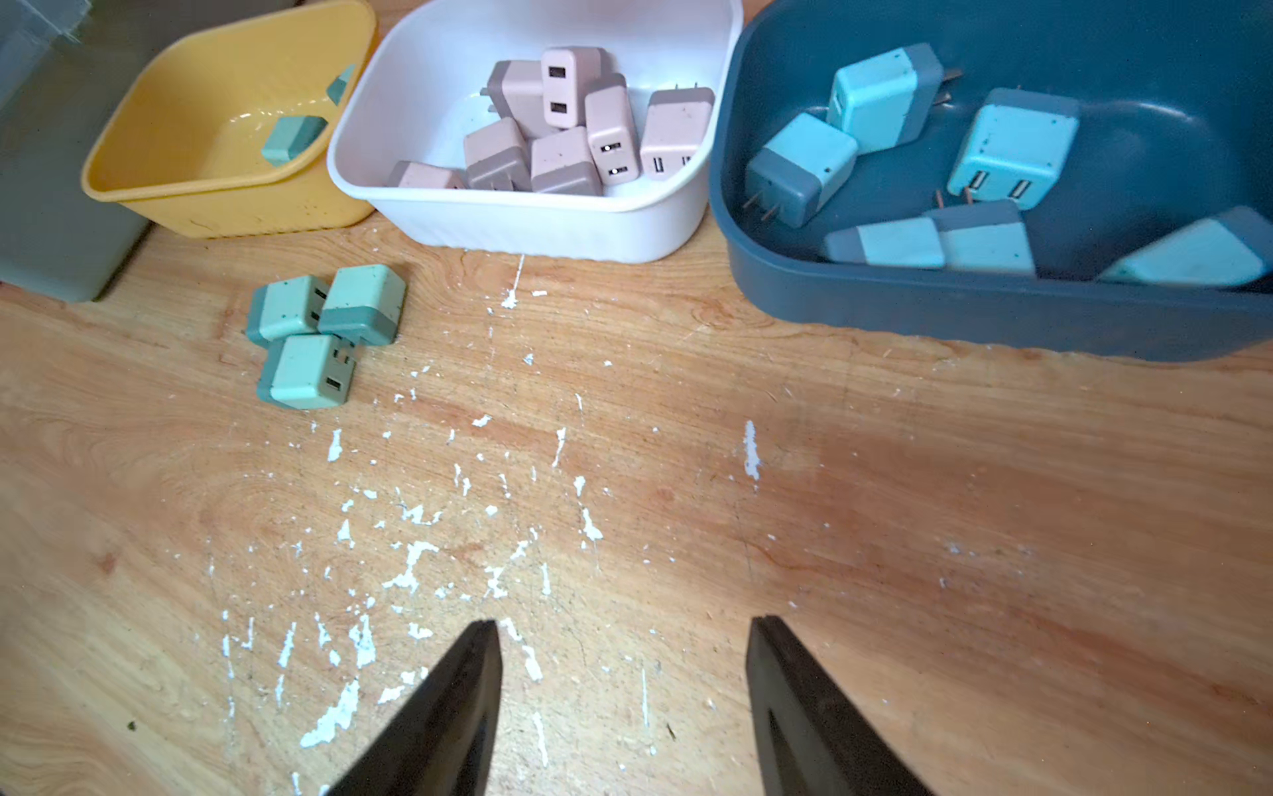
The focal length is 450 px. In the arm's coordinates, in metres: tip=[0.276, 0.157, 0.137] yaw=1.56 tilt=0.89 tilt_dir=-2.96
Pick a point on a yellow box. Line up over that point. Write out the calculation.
Yellow box: pixel (227, 199)
Going straight down, the gripper lands at: (684, 615)
Gap right in the picture ≈ -0.310 m
Gap up in the picture ≈ 0.246 m
Picture right, in the arm's axes = (cos(yaw), sin(yaw)) = (cos(1.56), sin(1.56)) = (0.011, 1.000)
Picture up, in the arm's axes = (-sin(yaw), cos(yaw)) = (-1.000, 0.011)
Move = gap right * picture right + gap up * picture up = -0.310 * (0.011, 1.000) + 0.246 * (-1.000, 0.011) = (-0.249, -0.307) m
Goal = tip + move = (0.276, 0.157) + (-0.249, -0.307) = (0.027, -0.150) m
Distance to move = sqrt((-0.249)^2 + (-0.307)^2) = 0.395 m
Lined up already (within 0.02 m)? 0.395 >= 0.02, so no
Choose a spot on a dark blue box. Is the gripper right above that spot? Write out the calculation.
Dark blue box: pixel (965, 310)
Going straight down, the gripper lands at: (684, 615)
Gap right in the picture ≈ 0.125 m
Gap up in the picture ≈ 0.109 m
Picture right, in the arm's axes = (cos(yaw), sin(yaw)) = (cos(1.56), sin(1.56)) = (0.011, 1.000)
Picture up, in the arm's axes = (-sin(yaw), cos(yaw)) = (-1.000, 0.011)
Move = gap right * picture right + gap up * picture up = 0.125 * (0.011, 1.000) + 0.109 * (-1.000, 0.011) = (-0.108, 0.126) m
Goal = tip + move = (0.276, 0.157) + (-0.108, 0.126) = (0.168, 0.283) m
Distance to move = sqrt((-0.108)^2 + 0.126^2) = 0.166 m
Lined up (within 0.02 m)? 0.166 >= 0.02, so no
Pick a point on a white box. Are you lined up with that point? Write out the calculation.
White box: pixel (538, 227)
Going straight down, the gripper lands at: (684, 615)
Gap right in the picture ≈ -0.070 m
Gap up in the picture ≈ 0.185 m
Picture right, in the arm's axes = (cos(yaw), sin(yaw)) = (cos(1.56), sin(1.56)) = (0.011, 1.000)
Picture up, in the arm's axes = (-sin(yaw), cos(yaw)) = (-1.000, 0.011)
Move = gap right * picture right + gap up * picture up = -0.070 * (0.011, 1.000) + 0.185 * (-1.000, 0.011) = (-0.186, -0.068) m
Goal = tip + move = (0.276, 0.157) + (-0.186, -0.068) = (0.090, 0.089) m
Distance to move = sqrt((-0.186)^2 + (-0.068)^2) = 0.198 m
Lined up (within 0.02 m)? 0.198 >= 0.02, so no
